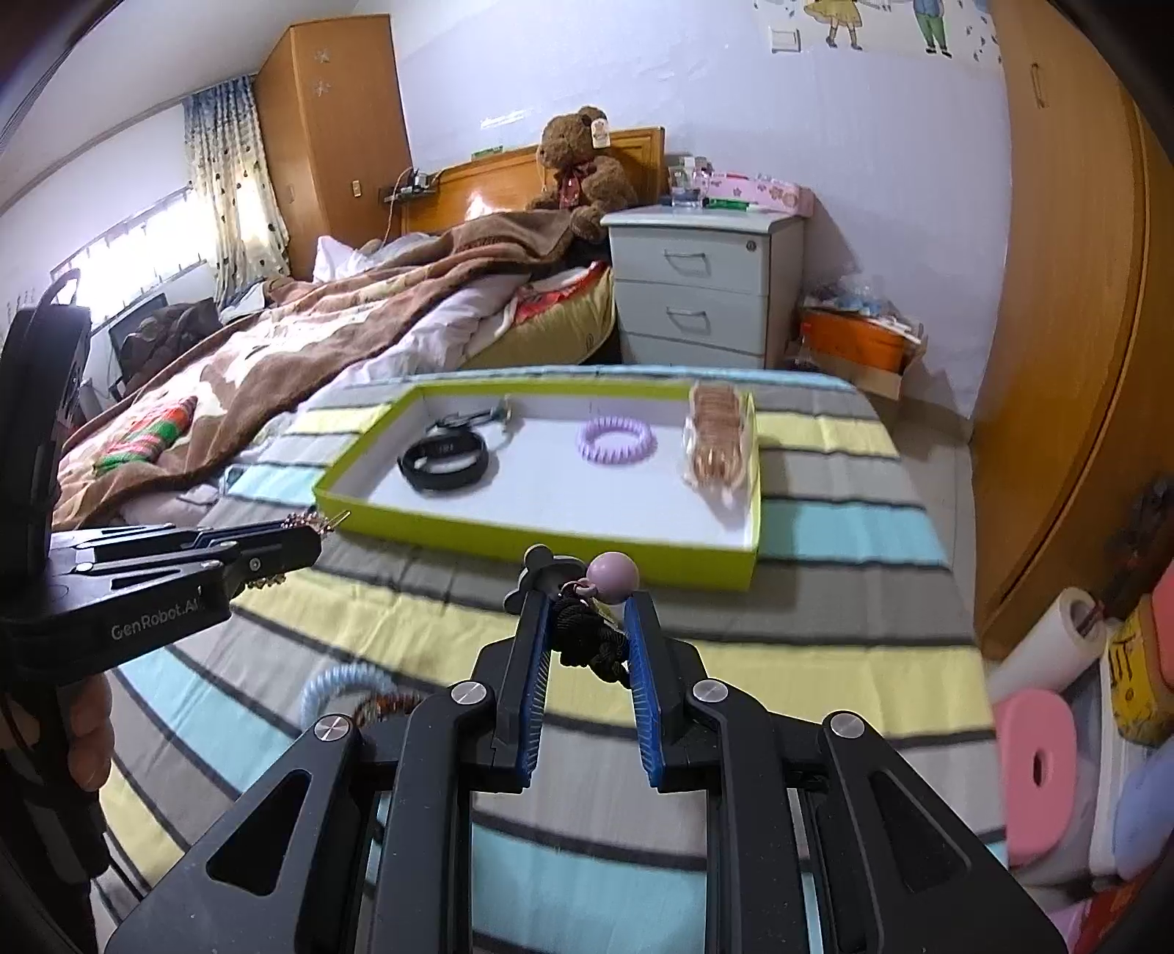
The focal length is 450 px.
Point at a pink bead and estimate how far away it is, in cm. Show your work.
Position in the image: (613, 571)
Opposite edges: (595, 586), (635, 565)
Size in pixels = √((635 − 595)² + (586 − 565)²) = 45 px
Real size ≈ 1.2 cm
Distance from the camera = focal length × real size ÷ size in pixels = 450 × 1.2 ÷ 45 = 12.0 cm
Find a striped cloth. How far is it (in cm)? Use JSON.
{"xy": [850, 617], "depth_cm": 18.8}
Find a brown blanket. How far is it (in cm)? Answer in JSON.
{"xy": [266, 362], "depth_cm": 73.5}
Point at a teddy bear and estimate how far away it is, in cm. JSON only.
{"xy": [593, 187], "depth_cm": 98.1}
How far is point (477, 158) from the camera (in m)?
1.491
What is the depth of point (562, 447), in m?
0.321
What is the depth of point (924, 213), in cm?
77.7
